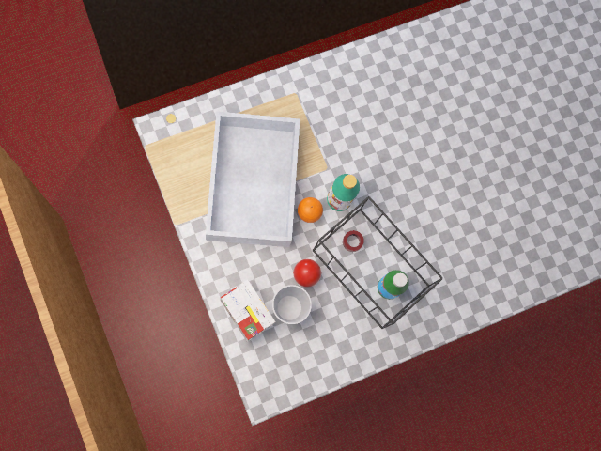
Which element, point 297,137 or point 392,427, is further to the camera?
point 392,427

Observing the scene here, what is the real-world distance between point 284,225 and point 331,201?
13.0 centimetres

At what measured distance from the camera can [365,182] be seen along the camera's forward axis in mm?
2091

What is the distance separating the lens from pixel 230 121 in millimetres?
2051

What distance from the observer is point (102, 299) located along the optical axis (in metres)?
2.653

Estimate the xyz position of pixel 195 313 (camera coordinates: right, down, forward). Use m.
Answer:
(-0.331, 0.277, 2.671)

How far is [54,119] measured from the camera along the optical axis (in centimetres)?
275.7

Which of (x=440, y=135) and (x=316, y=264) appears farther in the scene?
(x=440, y=135)

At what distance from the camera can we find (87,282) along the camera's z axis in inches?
104.71

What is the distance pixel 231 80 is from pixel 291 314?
1.111 meters

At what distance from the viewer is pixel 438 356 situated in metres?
2.715

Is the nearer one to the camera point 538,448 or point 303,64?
point 303,64

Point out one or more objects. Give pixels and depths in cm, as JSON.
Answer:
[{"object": "box", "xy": [247, 310], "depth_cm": 193.5}]

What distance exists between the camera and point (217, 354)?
2.651 metres

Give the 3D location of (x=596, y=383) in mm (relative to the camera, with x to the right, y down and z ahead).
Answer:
(962, 514, 2745)

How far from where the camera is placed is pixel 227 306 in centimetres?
193.2

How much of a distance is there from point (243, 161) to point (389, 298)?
48.5cm

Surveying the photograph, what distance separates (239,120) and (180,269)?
800 mm
